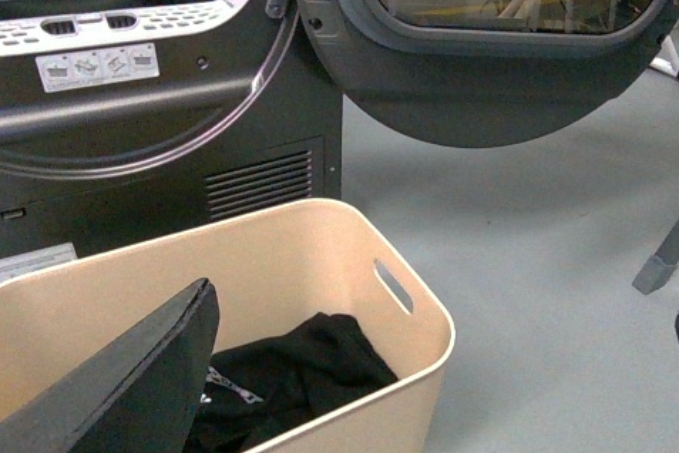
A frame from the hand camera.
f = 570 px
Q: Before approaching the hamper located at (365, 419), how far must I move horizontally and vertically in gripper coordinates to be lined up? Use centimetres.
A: 2.9 cm to the left, 28.1 cm down.
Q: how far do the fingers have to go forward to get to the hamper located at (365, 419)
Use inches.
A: Approximately 7.9 in.
